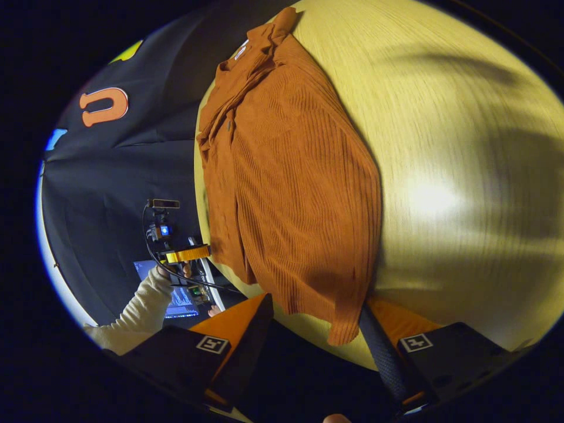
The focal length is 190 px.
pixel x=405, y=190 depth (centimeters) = 9.5
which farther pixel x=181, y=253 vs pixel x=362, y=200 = pixel x=181, y=253
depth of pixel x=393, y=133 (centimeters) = 9.4
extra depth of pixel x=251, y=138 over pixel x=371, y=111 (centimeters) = 12.4
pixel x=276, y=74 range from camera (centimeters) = 17.5
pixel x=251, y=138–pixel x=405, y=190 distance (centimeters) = 19.8
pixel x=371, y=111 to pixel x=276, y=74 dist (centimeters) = 15.0
